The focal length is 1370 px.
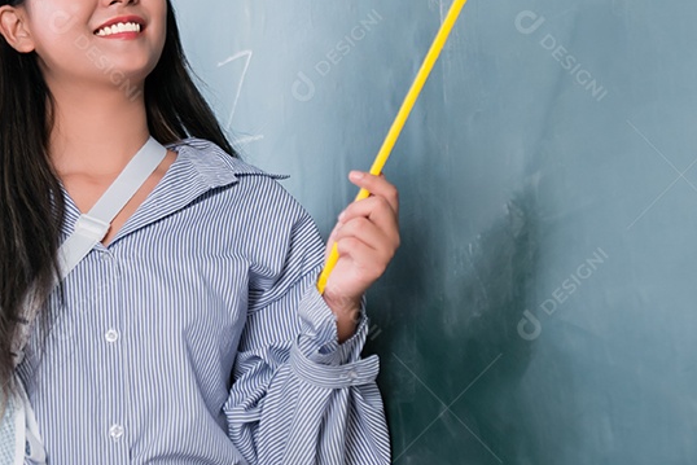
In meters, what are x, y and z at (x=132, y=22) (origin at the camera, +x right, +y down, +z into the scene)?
(-0.22, -0.21, 1.38)

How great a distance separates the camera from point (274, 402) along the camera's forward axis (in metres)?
1.32

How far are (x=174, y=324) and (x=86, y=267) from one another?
0.10 metres

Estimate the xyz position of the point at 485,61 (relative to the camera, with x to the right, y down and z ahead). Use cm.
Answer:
(13, -17, 135)

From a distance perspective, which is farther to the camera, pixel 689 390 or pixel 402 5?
pixel 402 5

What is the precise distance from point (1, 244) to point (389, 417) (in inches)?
18.3

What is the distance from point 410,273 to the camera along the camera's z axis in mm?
1453

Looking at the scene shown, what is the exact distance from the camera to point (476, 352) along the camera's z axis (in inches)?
53.2

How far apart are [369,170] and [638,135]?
434 mm

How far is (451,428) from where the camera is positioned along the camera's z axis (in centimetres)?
138

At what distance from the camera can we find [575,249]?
1.23 meters

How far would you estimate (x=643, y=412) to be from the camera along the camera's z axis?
1.17 meters

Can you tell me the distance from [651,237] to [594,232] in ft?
0.21

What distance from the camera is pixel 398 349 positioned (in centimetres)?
147

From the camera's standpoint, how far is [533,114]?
1284 mm

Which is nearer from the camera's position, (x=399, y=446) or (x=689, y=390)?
(x=689, y=390)

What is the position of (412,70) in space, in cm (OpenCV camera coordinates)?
(7, -17, 144)

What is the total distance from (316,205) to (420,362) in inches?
10.7

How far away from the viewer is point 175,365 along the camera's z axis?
50.0 inches

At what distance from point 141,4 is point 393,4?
0.28m
